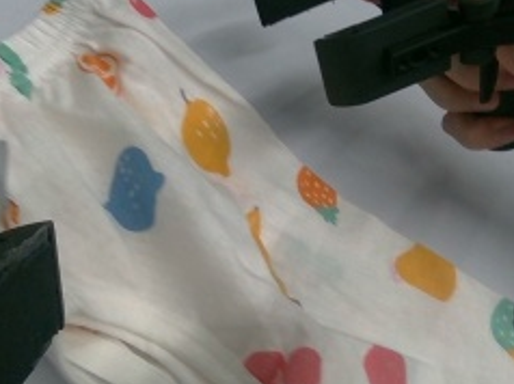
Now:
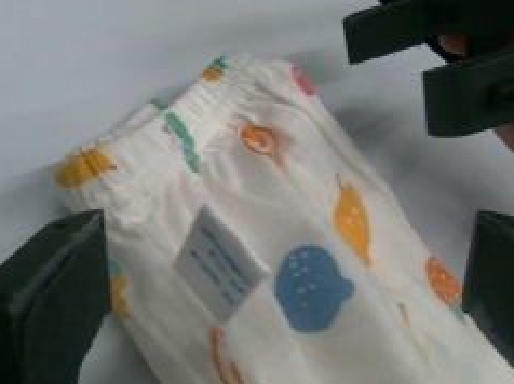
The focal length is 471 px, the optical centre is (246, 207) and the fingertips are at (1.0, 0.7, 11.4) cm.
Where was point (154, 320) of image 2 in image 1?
out of view
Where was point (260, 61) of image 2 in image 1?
out of view
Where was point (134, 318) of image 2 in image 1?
out of view
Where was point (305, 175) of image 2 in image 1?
[145, 92]
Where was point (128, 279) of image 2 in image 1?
out of view
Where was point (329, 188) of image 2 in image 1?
[174, 103]
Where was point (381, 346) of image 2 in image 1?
[188, 228]
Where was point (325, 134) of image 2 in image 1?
[167, 54]
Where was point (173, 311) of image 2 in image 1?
out of view
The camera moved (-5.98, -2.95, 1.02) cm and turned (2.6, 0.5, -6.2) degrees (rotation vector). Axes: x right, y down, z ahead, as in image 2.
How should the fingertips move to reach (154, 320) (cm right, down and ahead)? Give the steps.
Match in image 1: out of view, so can't triangulate
Depth ≈ 12.8 cm
Right of the camera = (x - centre x) × depth / focal length = (154 - 246) × 12.8 / 471 = -2.5 cm
Down from the camera = (y - centre y) × depth / focal length = (320 - 207) × 12.8 / 471 = 3.1 cm
Offset = (right, down, depth) - fingertips = (-2.5, 3.1, 12.8) - (1.0, 0.7, 11.4) = (-3.5, 2.4, 1.4) cm
Between the fingers? no
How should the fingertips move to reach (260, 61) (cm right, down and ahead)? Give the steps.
Match in image 1: out of view, so can't triangulate
Depth ≈ 18.7 cm
Right of the camera = (x - centre x) × depth / focal length = (260 - 246) × 18.7 / 471 = 0.6 cm
Down from the camera = (y - centre y) × depth / focal length = (61 - 207) × 18.7 / 471 = -5.8 cm
Offset = (right, down, depth) - fingertips = (0.6, -5.8, 18.7) - (1.0, 0.7, 11.4) = (-0.4, -6.5, 7.3) cm
Between the fingers? no
